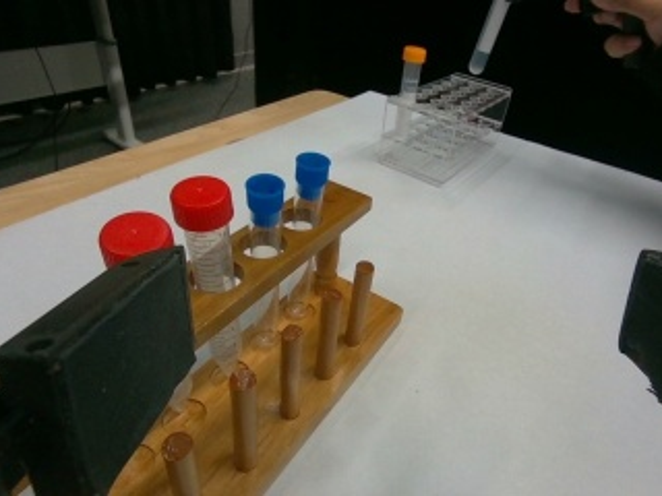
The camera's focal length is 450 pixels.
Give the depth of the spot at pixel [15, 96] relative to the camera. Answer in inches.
59.8
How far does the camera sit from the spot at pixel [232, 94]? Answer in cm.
226.3
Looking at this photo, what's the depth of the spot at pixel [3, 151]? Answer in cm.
173.2
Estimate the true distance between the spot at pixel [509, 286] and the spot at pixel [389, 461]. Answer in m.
0.178
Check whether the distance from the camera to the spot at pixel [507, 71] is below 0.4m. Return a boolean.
false
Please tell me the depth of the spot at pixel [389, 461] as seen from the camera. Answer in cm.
22.1
